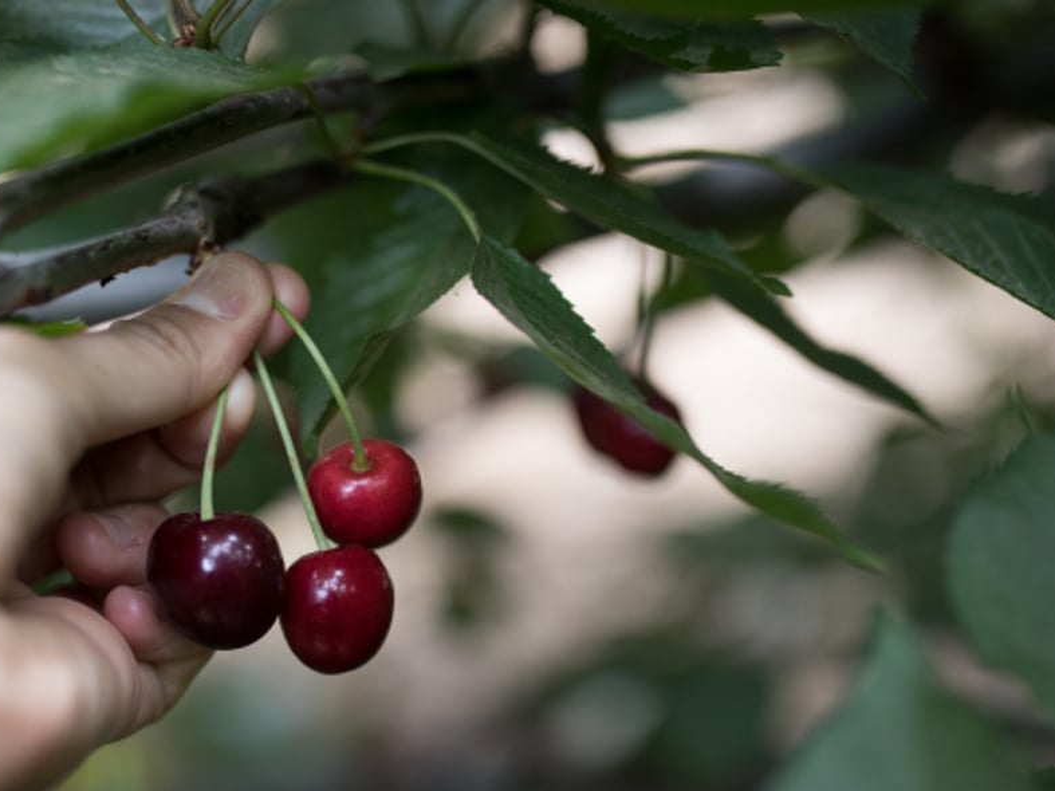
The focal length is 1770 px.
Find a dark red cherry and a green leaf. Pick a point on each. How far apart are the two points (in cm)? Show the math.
Dark red cherry: pixel (217, 578), depth ≈ 28.8 cm
Green leaf: pixel (621, 392), depth ≈ 26.4 cm
Gap in the image plane ≈ 6.8 cm
Depth gap = 28.8 - 26.4 = 2.4 cm
Distance = √(gap in the image plane² + depth gap²) = √(6.8² + 2.4²) = 7.2 cm
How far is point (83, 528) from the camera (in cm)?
32.4
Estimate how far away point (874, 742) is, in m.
0.202
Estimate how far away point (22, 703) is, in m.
0.258
